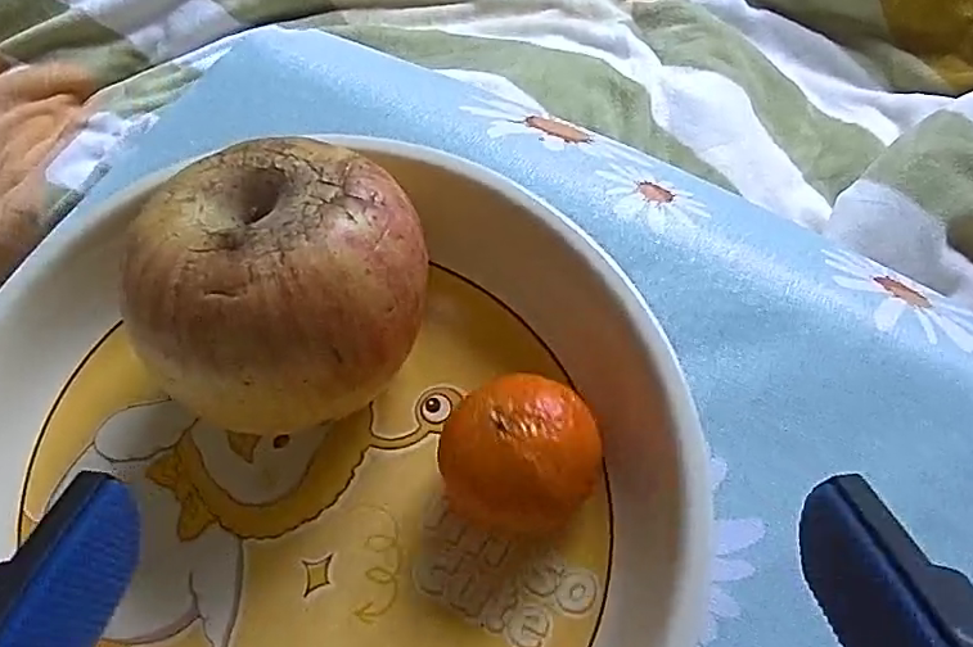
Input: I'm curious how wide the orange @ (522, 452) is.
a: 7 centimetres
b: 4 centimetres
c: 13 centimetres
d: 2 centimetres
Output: b
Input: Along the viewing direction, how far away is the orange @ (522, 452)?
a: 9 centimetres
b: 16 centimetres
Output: b
